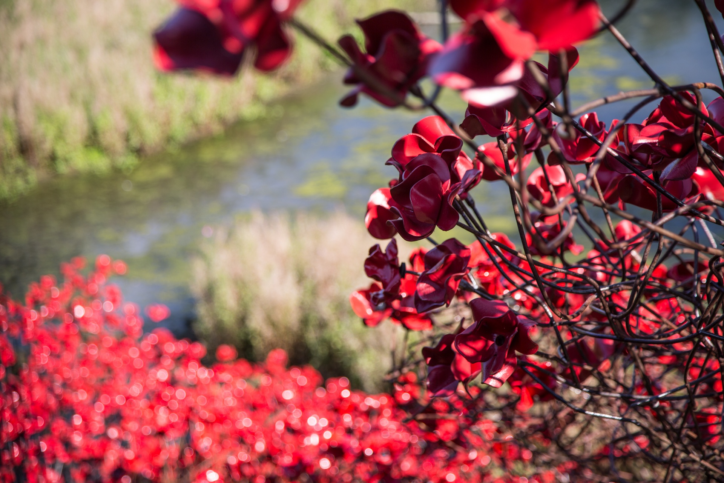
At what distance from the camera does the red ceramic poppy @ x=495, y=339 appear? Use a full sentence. Along the camera's viewing axis, the red ceramic poppy @ x=495, y=339 is 1009 millimeters out.
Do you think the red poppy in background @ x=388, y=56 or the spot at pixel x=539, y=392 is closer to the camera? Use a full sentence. Of the red poppy in background @ x=388, y=56 and the spot at pixel x=539, y=392, nearest the camera position is the red poppy in background @ x=388, y=56.
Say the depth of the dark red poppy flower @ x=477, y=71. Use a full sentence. The dark red poppy flower @ x=477, y=71 has a depth from the camera of 657 millimeters.
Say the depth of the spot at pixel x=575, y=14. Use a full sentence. The distance between the lens and the spot at pixel x=575, y=14 is 654 millimeters.
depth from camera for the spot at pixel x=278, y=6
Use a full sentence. The estimated depth of the spot at pixel x=278, y=6 from the camera is 632 millimeters.
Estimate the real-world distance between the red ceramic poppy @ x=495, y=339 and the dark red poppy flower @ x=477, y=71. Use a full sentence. The actual distance between the red ceramic poppy @ x=495, y=339 and the dark red poppy flower @ x=477, y=71 is close to 462 millimeters.
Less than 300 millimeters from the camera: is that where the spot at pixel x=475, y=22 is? no
